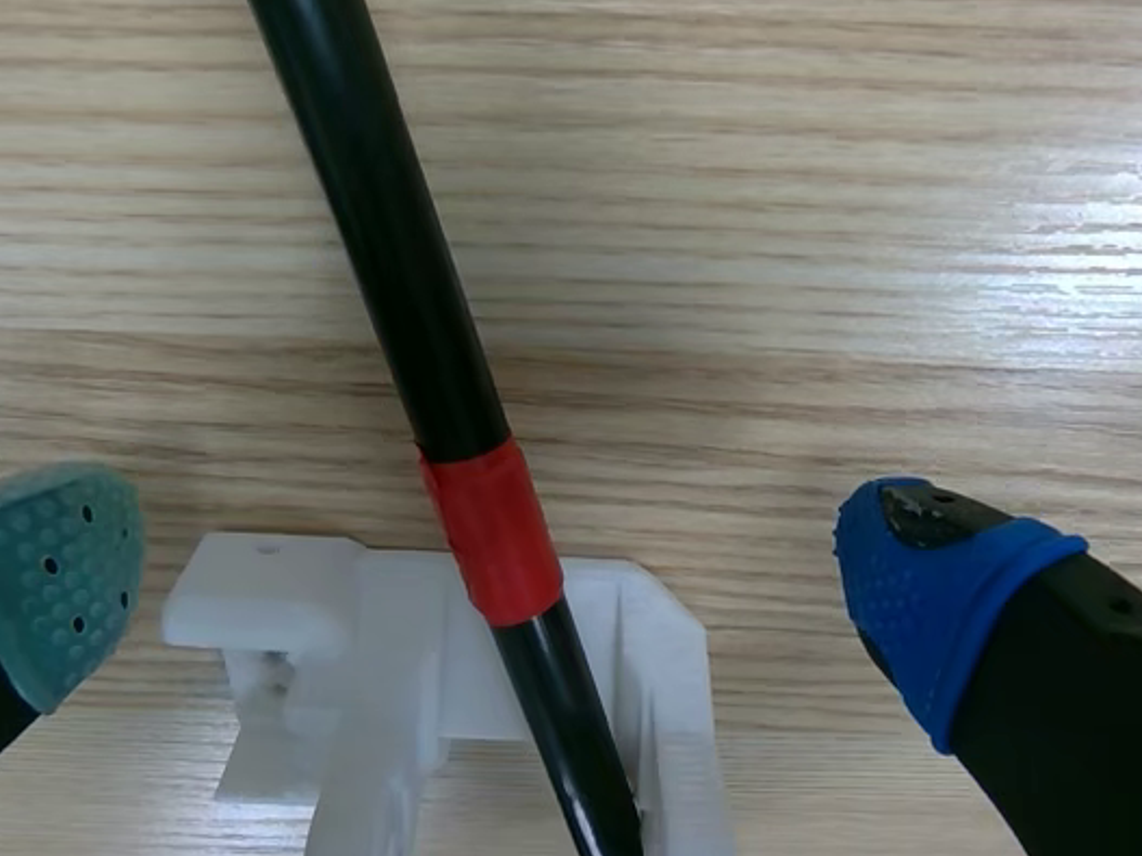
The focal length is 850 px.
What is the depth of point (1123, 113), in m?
0.116
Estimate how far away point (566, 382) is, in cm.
13.9
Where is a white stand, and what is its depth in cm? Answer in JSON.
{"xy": [349, 709], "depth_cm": 13.4}
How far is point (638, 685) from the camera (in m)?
0.138
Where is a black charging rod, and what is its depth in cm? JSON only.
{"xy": [386, 265], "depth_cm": 10.1}
